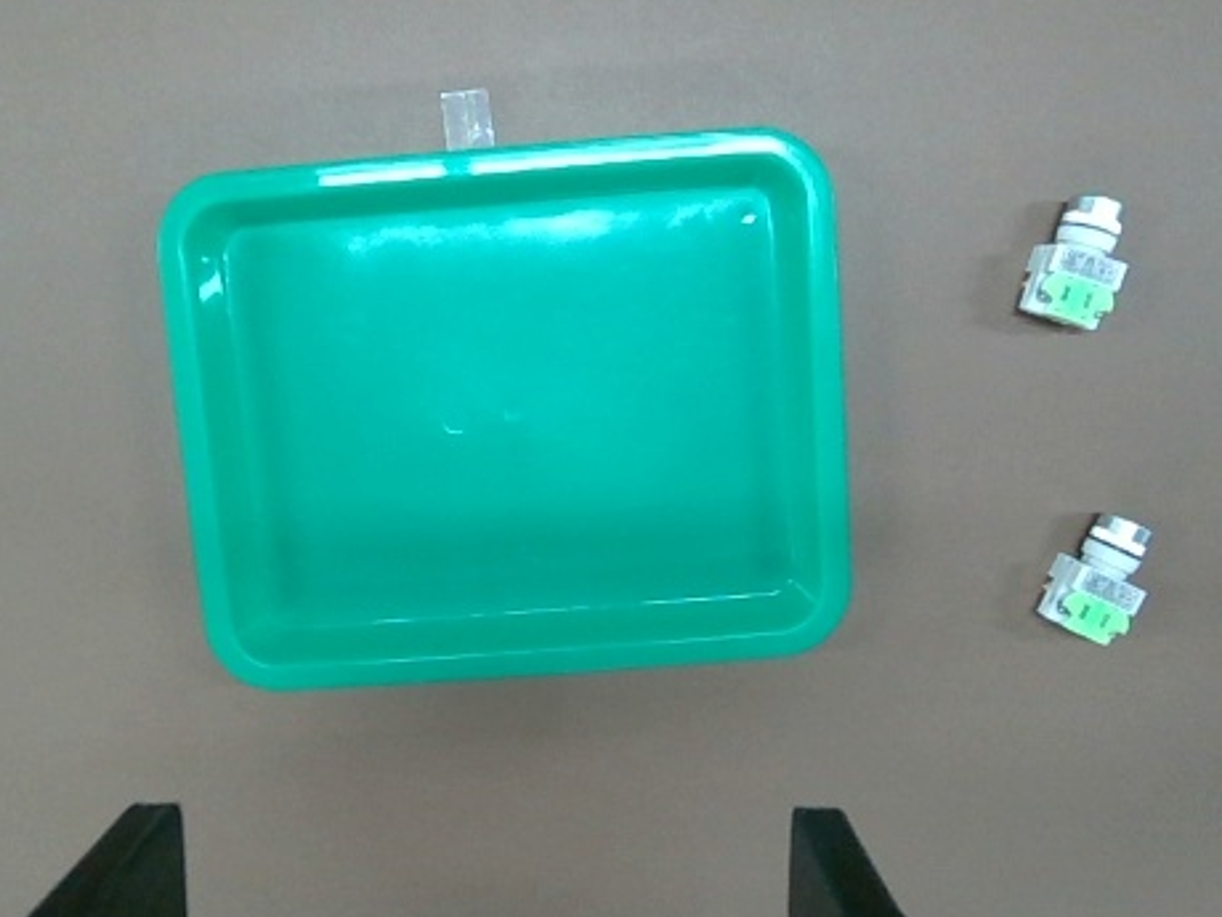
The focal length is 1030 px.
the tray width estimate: 331 mm
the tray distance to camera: 544 mm
